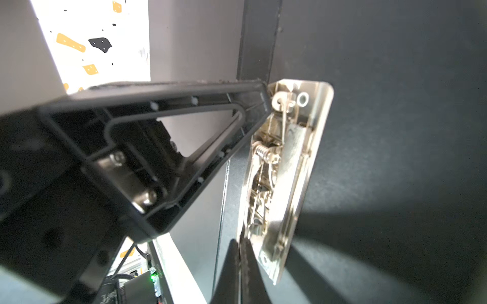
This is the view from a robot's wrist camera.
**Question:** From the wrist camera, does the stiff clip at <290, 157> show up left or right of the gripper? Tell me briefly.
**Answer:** Confirmed: right.

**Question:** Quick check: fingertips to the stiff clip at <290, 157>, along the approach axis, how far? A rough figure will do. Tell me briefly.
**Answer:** About 9mm, forward only.

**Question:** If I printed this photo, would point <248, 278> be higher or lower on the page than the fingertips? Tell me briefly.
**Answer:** Point <248, 278> is lower in the photo.

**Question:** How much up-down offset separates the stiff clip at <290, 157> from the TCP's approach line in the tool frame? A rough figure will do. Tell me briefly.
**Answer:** 48mm up.

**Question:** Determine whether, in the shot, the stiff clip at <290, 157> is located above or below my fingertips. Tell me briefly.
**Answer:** The stiff clip at <290, 157> appears above the fingertips in the shot.

